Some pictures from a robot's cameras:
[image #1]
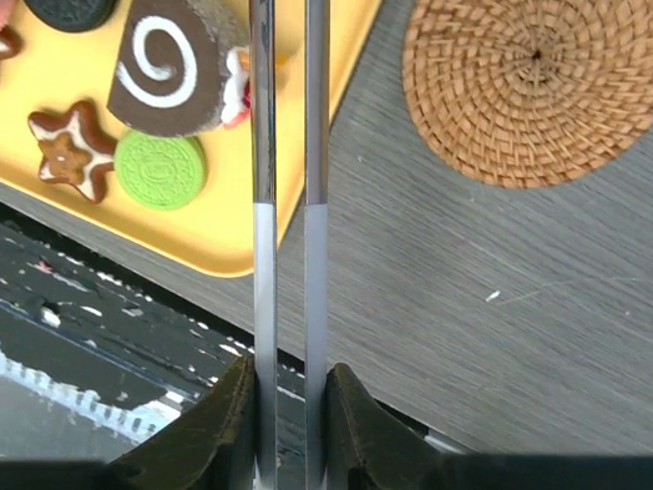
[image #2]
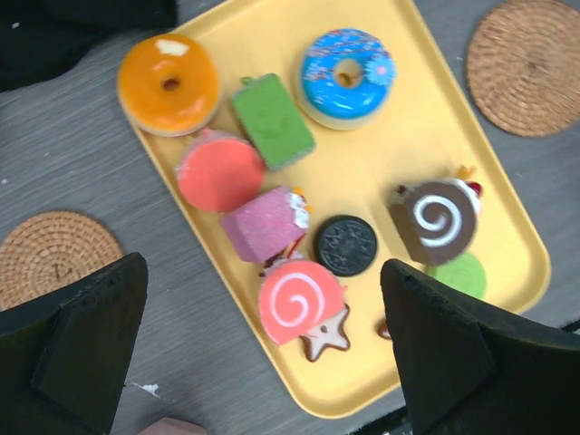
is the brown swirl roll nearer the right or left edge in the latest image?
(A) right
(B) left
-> (A) right
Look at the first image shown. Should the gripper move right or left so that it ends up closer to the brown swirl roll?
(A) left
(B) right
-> (A) left
